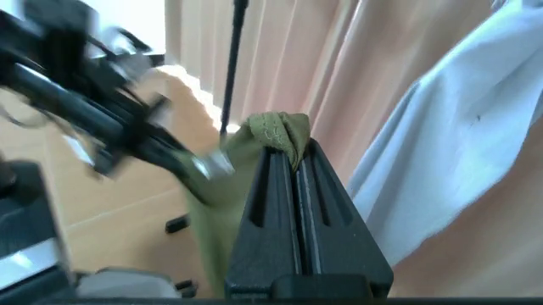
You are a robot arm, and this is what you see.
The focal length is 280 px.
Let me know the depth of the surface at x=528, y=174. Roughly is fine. 53 centimetres
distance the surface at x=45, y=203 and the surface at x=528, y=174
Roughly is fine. 91 centimetres
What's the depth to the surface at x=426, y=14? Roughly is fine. 57 centimetres
